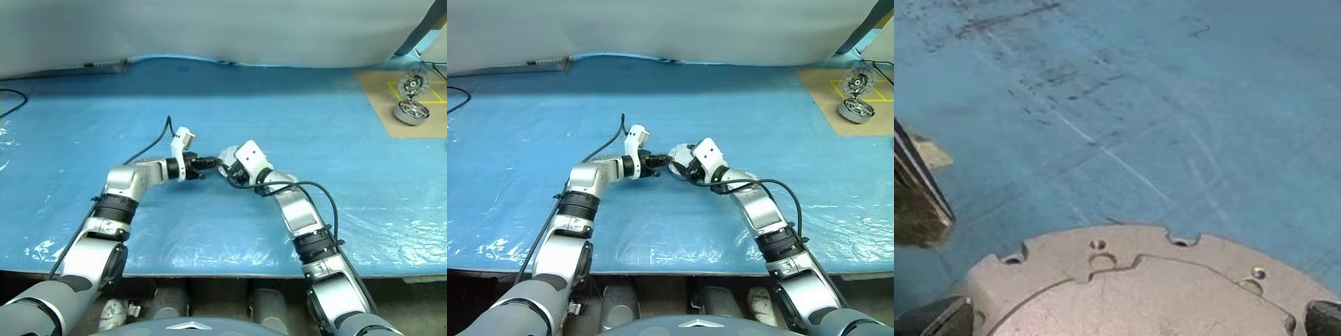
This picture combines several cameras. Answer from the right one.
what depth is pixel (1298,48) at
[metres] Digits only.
0.299
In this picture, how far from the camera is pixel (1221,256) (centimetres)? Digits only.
12.0
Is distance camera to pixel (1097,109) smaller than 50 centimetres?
Yes.
